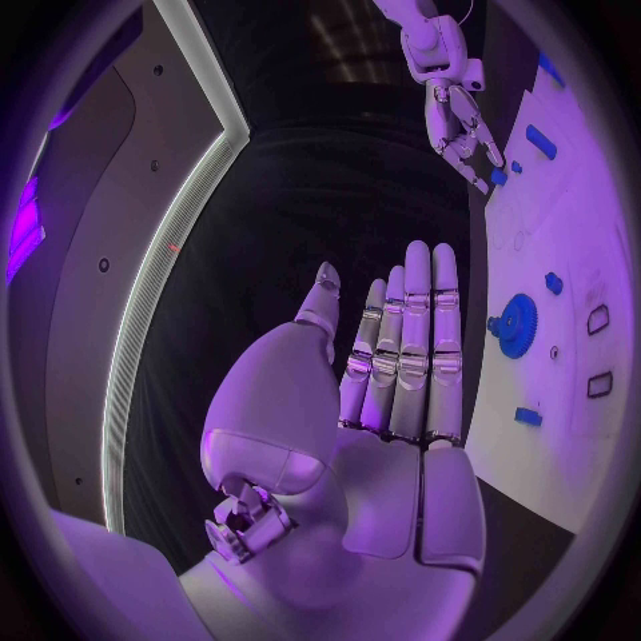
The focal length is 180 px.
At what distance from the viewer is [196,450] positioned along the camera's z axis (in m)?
0.579

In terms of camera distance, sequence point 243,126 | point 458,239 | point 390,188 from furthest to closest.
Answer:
point 243,126, point 390,188, point 458,239

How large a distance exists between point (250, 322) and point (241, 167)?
0.969 meters

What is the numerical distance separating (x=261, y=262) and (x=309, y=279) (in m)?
0.236

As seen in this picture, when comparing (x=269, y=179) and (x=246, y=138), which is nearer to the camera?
(x=269, y=179)

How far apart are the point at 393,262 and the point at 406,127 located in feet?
2.544

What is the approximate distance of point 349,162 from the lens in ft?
2.431

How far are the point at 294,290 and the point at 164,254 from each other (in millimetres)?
1011

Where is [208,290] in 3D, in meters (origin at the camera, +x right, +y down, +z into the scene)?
(-0.548, -0.115, 0.765)

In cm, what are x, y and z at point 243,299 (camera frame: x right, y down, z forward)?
(-32.0, -6.6, 68.8)

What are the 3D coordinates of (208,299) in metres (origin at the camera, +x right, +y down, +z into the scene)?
(-0.534, -0.077, 0.749)

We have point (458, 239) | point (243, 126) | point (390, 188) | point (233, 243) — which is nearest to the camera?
point (458, 239)

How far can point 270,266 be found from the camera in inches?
27.27

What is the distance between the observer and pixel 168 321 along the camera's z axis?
32.09 inches

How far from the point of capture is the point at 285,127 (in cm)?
101.6

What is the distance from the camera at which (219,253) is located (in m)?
0.811

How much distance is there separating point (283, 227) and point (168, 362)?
0.807 meters

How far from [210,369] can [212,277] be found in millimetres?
359

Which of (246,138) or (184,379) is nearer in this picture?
(184,379)

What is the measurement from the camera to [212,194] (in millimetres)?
1024

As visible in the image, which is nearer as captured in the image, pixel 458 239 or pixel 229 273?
pixel 458 239

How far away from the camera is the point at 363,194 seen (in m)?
0.669

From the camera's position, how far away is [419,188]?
614 millimetres
